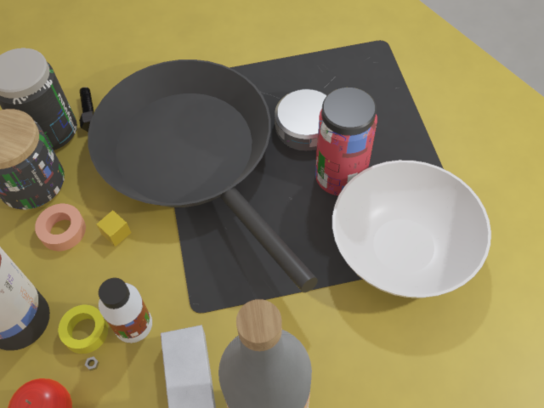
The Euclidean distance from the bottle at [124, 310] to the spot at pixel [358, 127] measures 32 cm.
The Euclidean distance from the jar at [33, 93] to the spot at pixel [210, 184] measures 25 cm.
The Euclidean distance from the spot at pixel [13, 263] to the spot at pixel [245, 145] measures 34 cm.
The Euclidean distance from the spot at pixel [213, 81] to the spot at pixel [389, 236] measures 33 cm.
